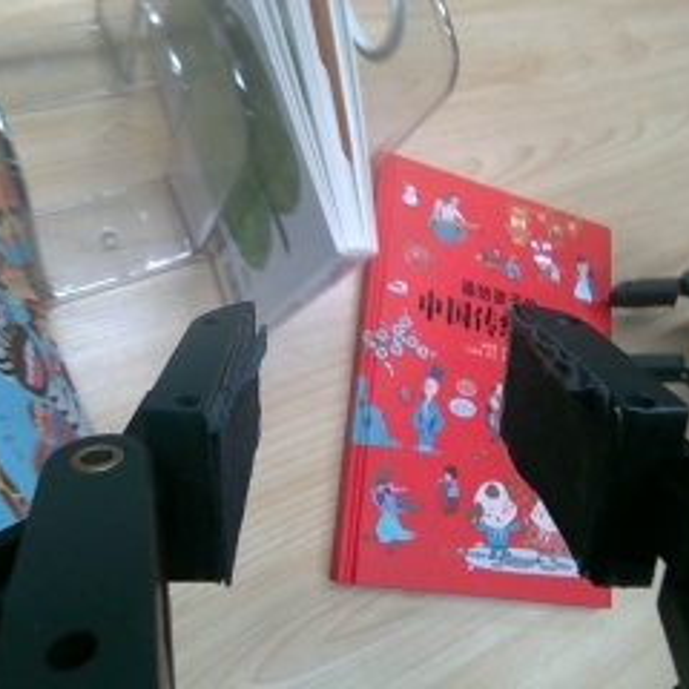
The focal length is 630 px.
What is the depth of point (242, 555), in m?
0.305
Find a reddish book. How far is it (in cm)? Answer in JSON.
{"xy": [446, 529], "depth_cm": 33.5}
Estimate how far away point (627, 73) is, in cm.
48.7
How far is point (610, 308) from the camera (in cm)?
41.3
